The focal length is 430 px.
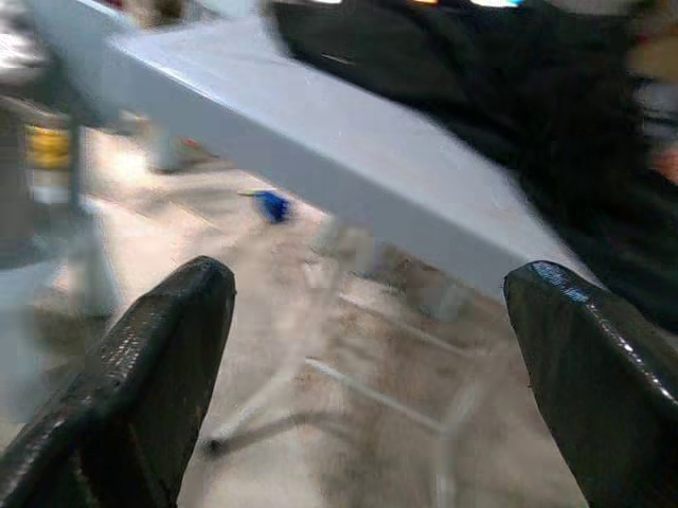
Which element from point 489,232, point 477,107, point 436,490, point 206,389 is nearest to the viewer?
point 206,389

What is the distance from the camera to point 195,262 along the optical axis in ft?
0.317

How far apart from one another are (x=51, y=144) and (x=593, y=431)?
849mm

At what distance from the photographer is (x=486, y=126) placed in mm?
396

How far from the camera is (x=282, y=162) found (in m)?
0.307

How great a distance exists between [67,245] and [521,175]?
78.4 centimetres

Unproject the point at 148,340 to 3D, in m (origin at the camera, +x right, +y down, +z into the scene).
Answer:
(-0.029, 0.013, 0.063)

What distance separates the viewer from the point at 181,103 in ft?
1.012

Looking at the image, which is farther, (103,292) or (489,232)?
(103,292)

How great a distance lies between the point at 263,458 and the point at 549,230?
775 millimetres

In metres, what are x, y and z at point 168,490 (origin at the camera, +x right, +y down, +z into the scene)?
(-0.028, 0.038, 0.068)

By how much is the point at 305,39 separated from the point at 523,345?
44.4 centimetres

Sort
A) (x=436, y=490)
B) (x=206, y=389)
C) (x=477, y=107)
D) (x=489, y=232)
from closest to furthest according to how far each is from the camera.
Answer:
(x=206, y=389) → (x=489, y=232) → (x=477, y=107) → (x=436, y=490)

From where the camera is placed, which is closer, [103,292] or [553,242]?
[553,242]

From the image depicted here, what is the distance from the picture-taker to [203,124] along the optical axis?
1.021 feet

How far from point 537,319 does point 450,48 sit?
0.413 meters

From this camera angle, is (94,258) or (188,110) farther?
(94,258)

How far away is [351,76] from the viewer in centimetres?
42.7

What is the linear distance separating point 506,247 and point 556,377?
0.220 m

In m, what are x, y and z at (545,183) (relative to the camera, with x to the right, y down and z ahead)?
(0.168, -0.055, 0.354)

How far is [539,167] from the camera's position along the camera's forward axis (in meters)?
0.364

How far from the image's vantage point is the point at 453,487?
95.8 centimetres

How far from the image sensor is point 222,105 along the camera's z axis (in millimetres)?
298
